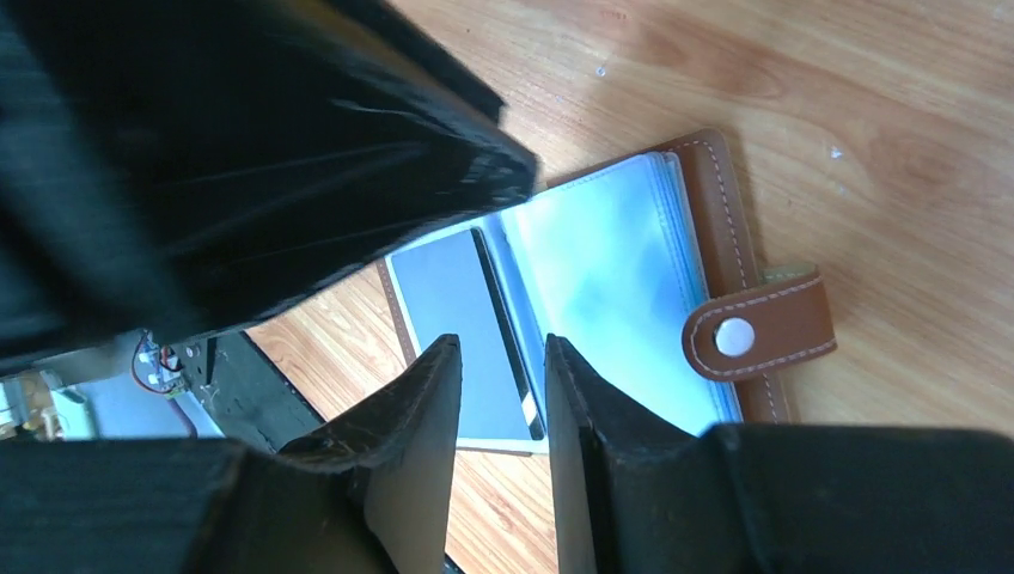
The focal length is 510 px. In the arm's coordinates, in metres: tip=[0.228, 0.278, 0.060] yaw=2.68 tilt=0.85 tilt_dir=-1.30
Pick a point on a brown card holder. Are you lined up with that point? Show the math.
Brown card holder: pixel (776, 298)
Going straight down, the gripper lands at: (554, 309)
Gap right in the image ≈ 0.070 m
Gap up in the image ≈ 0.021 m
Image right, in the arm's axes = (cos(yaw), sin(yaw)) = (cos(2.68), sin(2.68)) = (-0.895, 0.445)
Image up, in the arm's axes = (-sin(yaw), cos(yaw)) = (-0.445, -0.895)
Move = gap right × image right + gap up × image up = 0.070 × (-0.895, 0.445) + 0.021 × (-0.445, -0.895) = (-0.072, 0.012) m
New position = tip + move = (0.228, 0.278) + (-0.072, 0.012) = (0.156, 0.290) m
Length of the move = √((-0.072)² + 0.012²) = 0.073 m
Lined up (within 0.02 m)? 0.073 ≥ 0.02, so no
